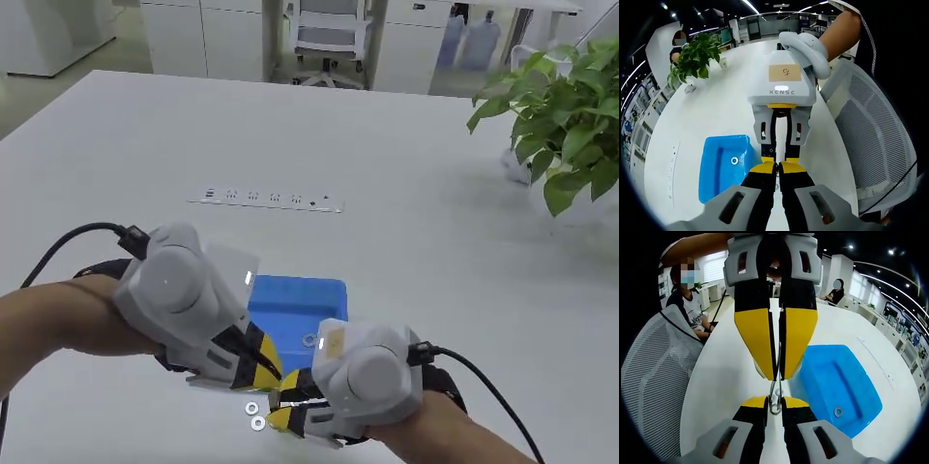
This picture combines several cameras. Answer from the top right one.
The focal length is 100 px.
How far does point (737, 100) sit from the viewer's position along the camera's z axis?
0.363 metres

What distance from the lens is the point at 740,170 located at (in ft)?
0.658

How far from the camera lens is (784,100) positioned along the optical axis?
7.9 centimetres

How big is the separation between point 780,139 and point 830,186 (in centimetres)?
17.3

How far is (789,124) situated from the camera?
0.150 m

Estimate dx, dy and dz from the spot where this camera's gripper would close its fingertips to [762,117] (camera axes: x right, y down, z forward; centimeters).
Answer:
(-2.4, -5.6, 3.0)

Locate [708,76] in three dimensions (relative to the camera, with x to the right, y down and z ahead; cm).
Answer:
(-37.0, -21.6, 42.6)

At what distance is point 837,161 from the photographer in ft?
0.630

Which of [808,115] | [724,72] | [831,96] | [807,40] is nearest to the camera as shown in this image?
[807,40]

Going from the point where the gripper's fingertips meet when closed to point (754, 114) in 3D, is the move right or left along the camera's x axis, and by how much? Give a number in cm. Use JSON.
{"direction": "left", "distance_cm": 3.6}

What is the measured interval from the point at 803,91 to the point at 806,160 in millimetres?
186

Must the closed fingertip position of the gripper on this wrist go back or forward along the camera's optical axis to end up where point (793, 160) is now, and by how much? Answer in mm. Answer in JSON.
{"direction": "forward", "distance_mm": 31}

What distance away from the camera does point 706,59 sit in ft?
1.279

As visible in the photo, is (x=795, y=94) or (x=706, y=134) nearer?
(x=795, y=94)

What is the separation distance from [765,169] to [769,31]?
650.8 centimetres

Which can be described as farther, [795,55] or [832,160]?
[832,160]

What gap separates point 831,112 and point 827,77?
309mm

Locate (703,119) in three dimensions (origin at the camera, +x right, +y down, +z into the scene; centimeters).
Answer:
(-28.1, 1.5, 31.9)

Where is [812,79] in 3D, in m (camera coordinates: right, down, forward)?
(0.037, -0.038, 0.095)

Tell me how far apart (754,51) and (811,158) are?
1.000m

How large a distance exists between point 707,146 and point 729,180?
9.7 centimetres

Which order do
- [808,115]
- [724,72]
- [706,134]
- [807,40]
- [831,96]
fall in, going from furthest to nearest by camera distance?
[724,72]
[831,96]
[706,134]
[808,115]
[807,40]

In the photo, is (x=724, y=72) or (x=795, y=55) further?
(x=724, y=72)

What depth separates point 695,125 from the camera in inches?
12.01

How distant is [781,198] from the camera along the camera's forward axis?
15.7 cm

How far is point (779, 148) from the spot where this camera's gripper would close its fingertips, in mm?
121

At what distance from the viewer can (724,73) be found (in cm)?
56.0
